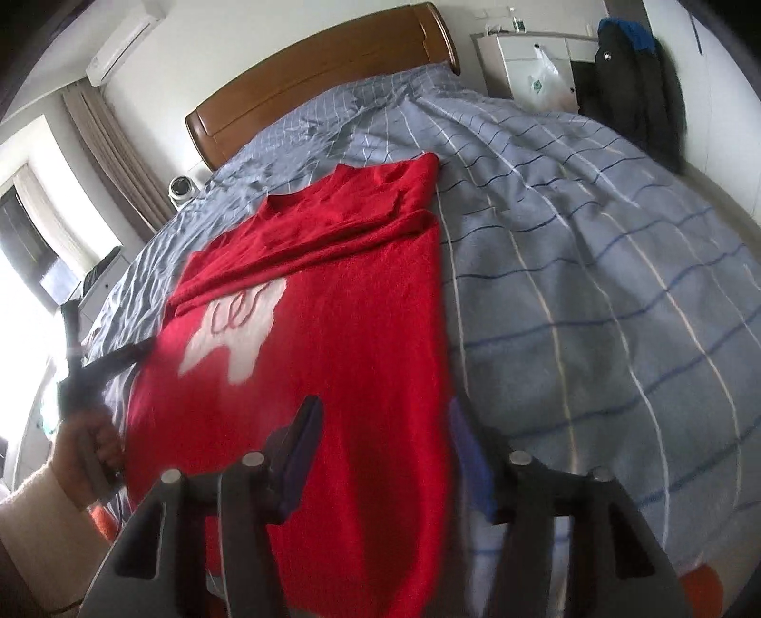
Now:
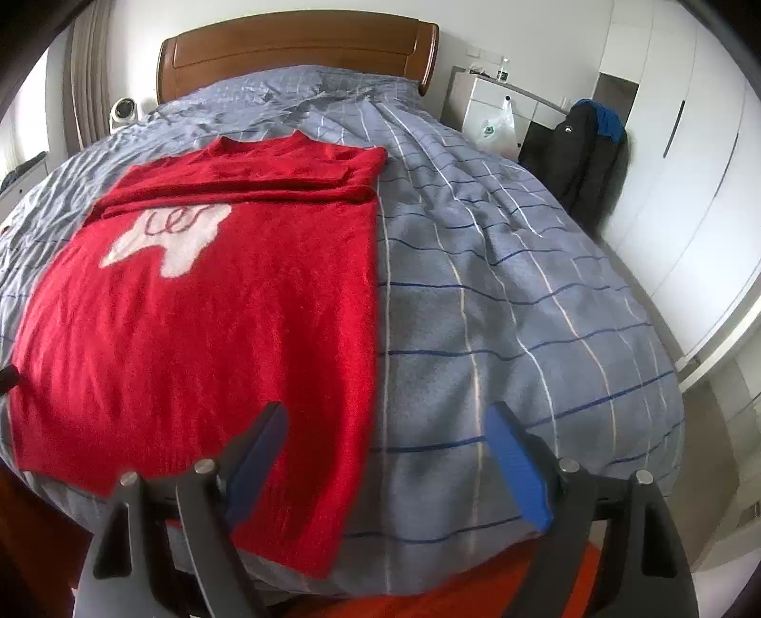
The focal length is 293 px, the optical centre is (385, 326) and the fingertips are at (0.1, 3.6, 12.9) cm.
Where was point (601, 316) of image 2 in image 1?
[726, 309]
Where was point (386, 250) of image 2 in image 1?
[455, 296]
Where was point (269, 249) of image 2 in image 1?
[326, 331]
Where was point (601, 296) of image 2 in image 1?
[720, 273]
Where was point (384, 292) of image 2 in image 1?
[458, 361]
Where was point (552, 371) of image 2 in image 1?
[672, 426]
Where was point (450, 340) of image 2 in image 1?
[543, 410]
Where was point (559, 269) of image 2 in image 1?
[667, 251]
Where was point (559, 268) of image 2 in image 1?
[666, 249]
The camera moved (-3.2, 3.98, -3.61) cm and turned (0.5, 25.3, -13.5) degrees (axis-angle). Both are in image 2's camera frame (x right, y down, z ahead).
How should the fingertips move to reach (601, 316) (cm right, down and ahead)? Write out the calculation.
Same point in image 1: (726, 309)
Lens distortion: too large to triangulate
Depth ≈ 18.7 cm
Right of the camera ≈ 17.3 cm
Down from the camera ≈ -0.8 cm
Offset = (right, down, depth) - fingertips = (17.3, -0.8, 18.7) - (0.1, 3.6, 12.9) = (17.2, -4.4, 5.8) cm
Between the fingers? no
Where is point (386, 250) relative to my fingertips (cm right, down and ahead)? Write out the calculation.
Same point in image 1: (455, 296)
Lens distortion: small
Corrected for the turn = (455, 296) rotated by (-0.5, -25.3, 13.5) degrees = (329, 301)
Shift in x = 329 - 386 = -57 px
Pixels from centre = 329 - 385 = -56 px
Depth = (focal length × move right - pixels from centre × move ahead) / shift = (293 × (-3.2) - (-56) × (-3.61)) / (-57) = (-937.6 - 202.16) / (-57) = -1139.76 / (-57) = 20.0 cm
Right of the camera = (x - centre x) × depth / focal length = (386 - 385) × 20.0 / 293 = 0.1 cm
Down from the camera = (y - centre y) × depth / focal length = (250 - 326) × 20.0 / 293 = -5.2 cm
Offset = (right, down, depth) - fingertips = (0.1, -5.2, 20.0) - (0.1, 3.6, 12.9) = (0.0, -8.8, 7.1) cm
Between the fingers? no
